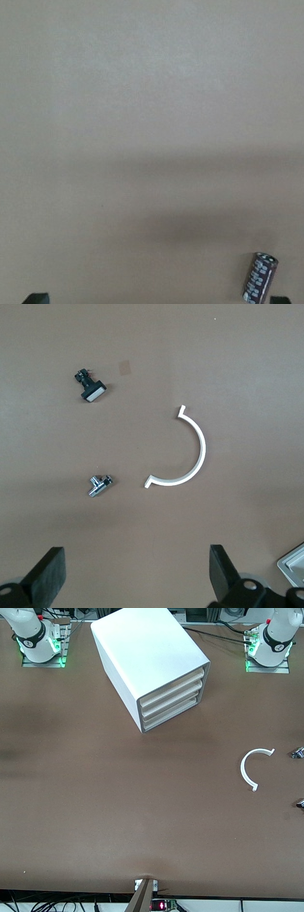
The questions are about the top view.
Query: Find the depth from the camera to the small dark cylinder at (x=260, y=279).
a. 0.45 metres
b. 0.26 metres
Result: a. 0.45 metres
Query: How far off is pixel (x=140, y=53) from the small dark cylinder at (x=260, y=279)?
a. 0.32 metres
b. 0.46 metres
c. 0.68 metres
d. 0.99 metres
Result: a. 0.32 metres
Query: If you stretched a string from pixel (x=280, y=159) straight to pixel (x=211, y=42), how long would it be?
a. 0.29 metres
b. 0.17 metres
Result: b. 0.17 metres
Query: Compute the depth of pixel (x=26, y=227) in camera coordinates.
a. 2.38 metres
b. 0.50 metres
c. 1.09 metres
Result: b. 0.50 metres
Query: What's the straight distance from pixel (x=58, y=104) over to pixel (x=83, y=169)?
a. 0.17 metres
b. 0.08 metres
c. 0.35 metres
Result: b. 0.08 metres
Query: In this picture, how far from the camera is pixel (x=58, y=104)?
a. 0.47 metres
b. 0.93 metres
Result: a. 0.47 metres
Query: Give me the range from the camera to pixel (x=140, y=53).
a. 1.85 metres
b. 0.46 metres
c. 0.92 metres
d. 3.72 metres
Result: b. 0.46 metres
